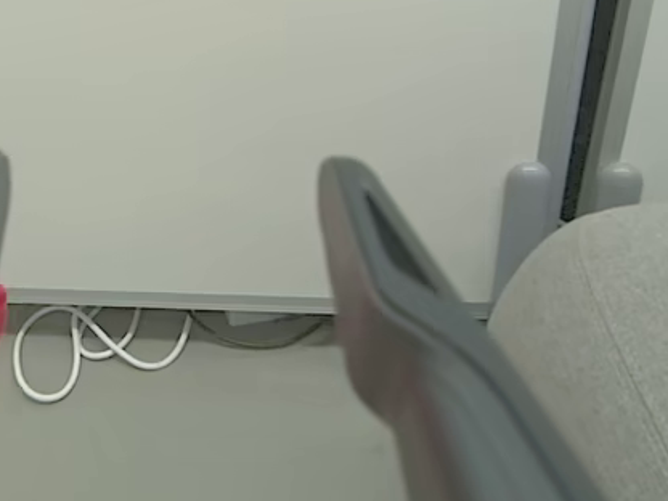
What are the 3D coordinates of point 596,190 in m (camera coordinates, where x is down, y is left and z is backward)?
(-0.060, -0.242, -0.804)

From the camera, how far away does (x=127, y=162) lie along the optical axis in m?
0.765

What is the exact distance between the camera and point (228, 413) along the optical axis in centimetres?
82.3

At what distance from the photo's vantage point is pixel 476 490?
0.068m

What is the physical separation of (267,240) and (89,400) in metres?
0.252

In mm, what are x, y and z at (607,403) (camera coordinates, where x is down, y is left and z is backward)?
(68, -120, -399)

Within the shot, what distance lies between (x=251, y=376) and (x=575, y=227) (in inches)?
17.68

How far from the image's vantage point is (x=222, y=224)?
2.652ft

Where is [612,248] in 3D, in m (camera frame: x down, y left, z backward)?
(-0.003, -0.152, -0.484)

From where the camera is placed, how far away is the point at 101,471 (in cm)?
74.9

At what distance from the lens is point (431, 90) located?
0.742 meters

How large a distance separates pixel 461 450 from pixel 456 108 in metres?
0.705

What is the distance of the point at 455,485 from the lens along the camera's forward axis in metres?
0.070

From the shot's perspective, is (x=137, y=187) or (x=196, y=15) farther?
(x=137, y=187)

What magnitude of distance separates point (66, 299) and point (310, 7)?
420mm

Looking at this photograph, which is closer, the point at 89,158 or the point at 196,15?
the point at 196,15

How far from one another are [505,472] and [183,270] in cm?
78.9

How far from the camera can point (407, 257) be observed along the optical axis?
0.090m

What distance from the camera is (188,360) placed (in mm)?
883
